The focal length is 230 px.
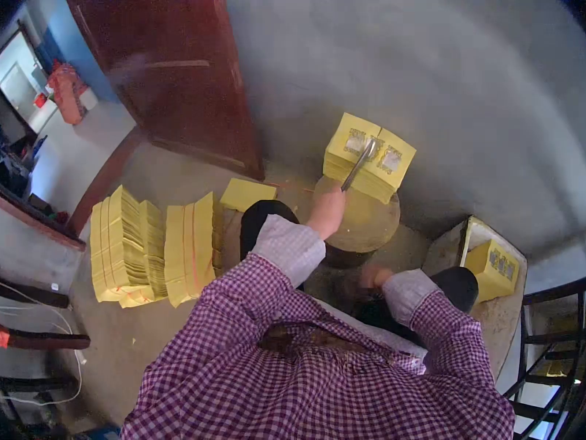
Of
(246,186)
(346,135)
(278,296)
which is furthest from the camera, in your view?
(246,186)

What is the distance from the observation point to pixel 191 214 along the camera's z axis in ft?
2.716

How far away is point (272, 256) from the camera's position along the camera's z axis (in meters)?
0.360

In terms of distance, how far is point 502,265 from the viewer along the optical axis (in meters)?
0.563

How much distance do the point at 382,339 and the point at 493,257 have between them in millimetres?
572

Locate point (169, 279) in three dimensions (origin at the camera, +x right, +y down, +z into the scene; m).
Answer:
(-0.470, 0.227, 0.746)

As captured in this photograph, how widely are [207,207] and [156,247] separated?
315 millimetres

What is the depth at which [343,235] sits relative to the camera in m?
0.594

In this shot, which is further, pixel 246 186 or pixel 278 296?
pixel 246 186

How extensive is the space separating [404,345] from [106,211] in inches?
44.05

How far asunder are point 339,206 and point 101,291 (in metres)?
0.895

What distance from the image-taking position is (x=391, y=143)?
53.1 centimetres

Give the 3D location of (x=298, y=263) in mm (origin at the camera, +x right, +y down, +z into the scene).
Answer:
(9, 72, 369)

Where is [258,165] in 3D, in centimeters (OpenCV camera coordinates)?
(-14.1, -22.7, 91.0)

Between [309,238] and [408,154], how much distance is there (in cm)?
36.5

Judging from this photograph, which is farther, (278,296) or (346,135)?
(346,135)

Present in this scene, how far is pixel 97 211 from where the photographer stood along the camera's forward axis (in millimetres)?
725

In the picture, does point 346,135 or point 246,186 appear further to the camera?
point 246,186

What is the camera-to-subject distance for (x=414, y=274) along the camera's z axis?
0.417 m

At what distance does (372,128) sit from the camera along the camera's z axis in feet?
1.779

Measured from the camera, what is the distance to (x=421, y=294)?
37.0 cm

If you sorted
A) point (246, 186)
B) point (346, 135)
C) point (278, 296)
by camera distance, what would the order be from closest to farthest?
point (278, 296)
point (346, 135)
point (246, 186)

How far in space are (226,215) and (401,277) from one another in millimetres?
769
